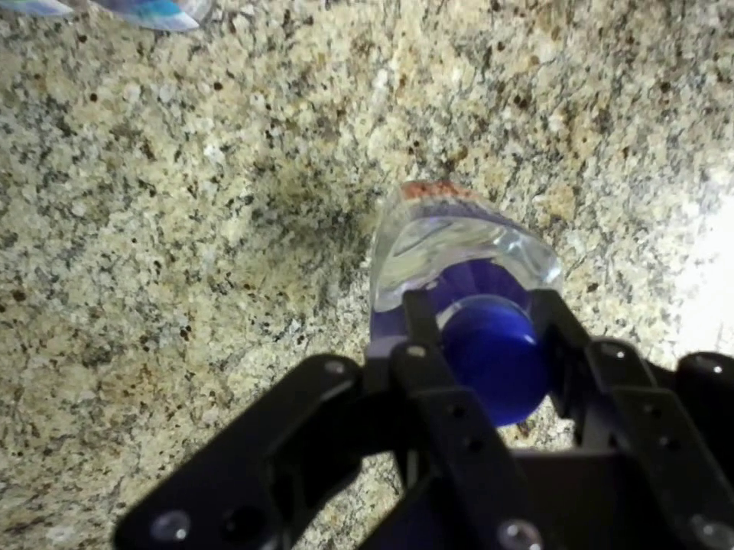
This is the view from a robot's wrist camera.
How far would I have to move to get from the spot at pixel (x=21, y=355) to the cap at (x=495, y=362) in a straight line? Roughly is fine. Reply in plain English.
Looks like 14 inches.
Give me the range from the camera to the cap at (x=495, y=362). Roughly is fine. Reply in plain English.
About 6 inches.
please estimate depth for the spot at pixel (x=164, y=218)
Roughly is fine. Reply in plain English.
Somewhere near 14 inches.
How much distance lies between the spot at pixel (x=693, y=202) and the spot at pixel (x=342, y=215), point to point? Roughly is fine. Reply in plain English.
Approximately 9 inches.
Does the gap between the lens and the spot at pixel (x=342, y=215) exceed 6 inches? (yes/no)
Yes.
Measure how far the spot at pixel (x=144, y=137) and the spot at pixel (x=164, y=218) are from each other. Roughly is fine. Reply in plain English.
Straight line: 2 inches.
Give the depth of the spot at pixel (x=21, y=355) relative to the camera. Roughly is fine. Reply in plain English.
I'd say 15 inches.
